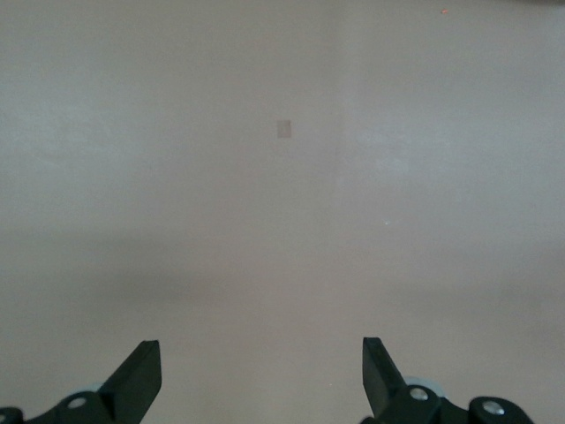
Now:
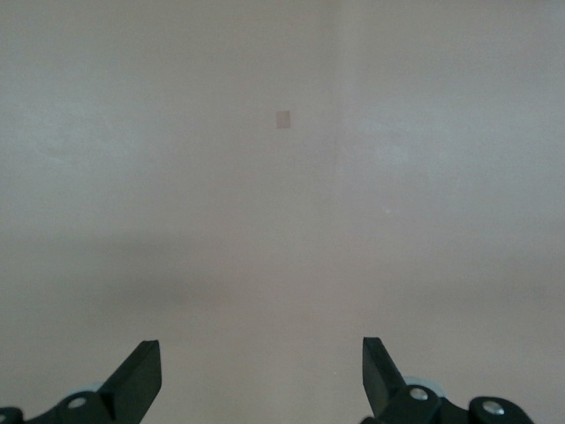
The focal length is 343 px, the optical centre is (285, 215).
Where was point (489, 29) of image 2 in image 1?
[490, 44]
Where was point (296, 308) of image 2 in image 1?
[293, 319]
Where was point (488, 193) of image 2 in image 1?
[487, 206]
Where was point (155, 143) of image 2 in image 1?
[154, 149]
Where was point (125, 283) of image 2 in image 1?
[120, 290]
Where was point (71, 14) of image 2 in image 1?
[72, 17]
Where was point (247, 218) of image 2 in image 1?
[246, 227]
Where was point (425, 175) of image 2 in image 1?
[425, 187]
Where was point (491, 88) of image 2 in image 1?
[491, 103]
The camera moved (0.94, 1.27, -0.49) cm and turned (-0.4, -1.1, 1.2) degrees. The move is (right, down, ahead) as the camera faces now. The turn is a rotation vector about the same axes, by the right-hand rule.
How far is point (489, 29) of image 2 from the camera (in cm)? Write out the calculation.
Match in image 1: (490, 44)
Lens distortion: small
With the camera's turn undone = (490, 44) rotated by (0.4, 1.1, -1.2) degrees = (496, 35)
Parallax in x = 496 - 489 = 7 px, too small to triangulate
Depth ~ 58.3 cm
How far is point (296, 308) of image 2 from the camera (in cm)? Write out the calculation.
Match in image 1: (293, 319)
Lens distortion: small
With the camera's turn undone = (293, 319) rotated by (0.4, 1.1, -1.2) degrees = (302, 316)
Parallax in y = 316 - 308 = 8 px, too small to triangulate
Depth ~ 62.6 cm
